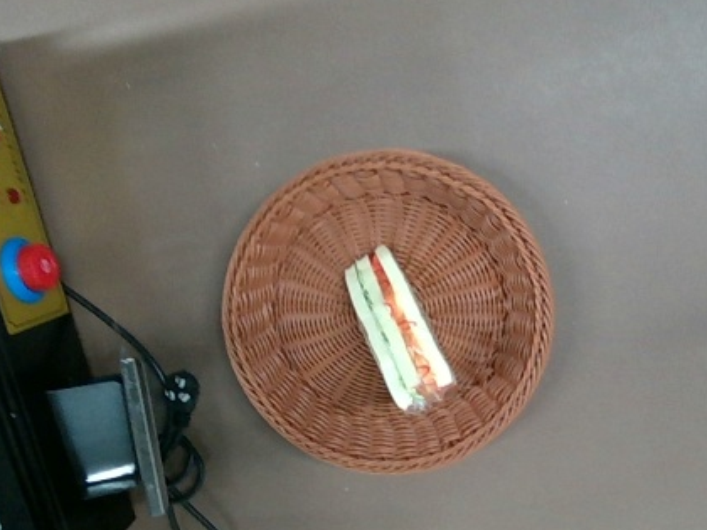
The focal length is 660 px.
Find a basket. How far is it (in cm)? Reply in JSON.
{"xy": [302, 379], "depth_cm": 63.4}
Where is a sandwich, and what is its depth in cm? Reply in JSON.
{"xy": [399, 328], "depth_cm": 54.0}
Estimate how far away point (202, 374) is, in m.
0.66
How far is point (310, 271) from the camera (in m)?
0.61
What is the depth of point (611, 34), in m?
0.56
